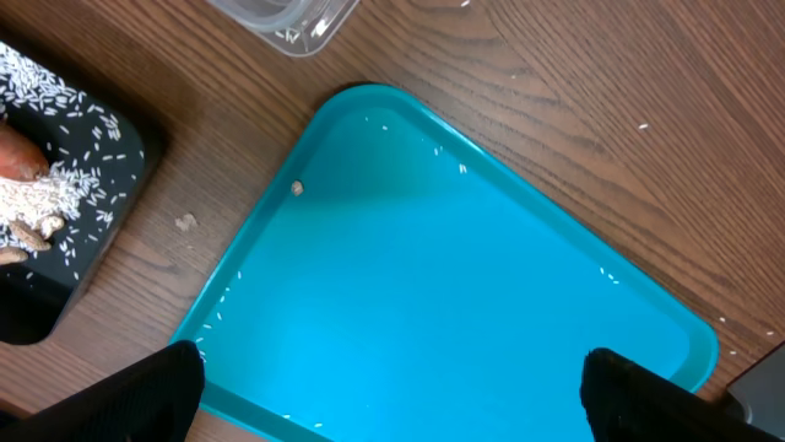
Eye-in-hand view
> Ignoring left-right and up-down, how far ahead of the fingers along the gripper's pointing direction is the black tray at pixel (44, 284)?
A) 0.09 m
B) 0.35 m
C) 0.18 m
C) 0.18 m
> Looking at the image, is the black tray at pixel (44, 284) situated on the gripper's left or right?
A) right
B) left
B) left
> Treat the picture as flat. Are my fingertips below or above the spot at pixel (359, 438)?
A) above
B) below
A) above
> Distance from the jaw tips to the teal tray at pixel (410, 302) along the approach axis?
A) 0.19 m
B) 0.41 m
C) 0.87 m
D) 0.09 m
A) 0.19 m
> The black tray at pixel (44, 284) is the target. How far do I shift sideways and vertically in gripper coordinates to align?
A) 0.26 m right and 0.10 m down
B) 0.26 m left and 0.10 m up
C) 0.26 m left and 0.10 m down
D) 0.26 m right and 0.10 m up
C) 0.26 m left and 0.10 m down
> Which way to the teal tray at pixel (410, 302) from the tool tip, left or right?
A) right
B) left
A) right
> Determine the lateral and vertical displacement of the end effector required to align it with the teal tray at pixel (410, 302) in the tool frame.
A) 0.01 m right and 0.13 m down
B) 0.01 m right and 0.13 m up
A) 0.01 m right and 0.13 m down
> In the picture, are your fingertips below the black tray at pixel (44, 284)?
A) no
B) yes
B) yes
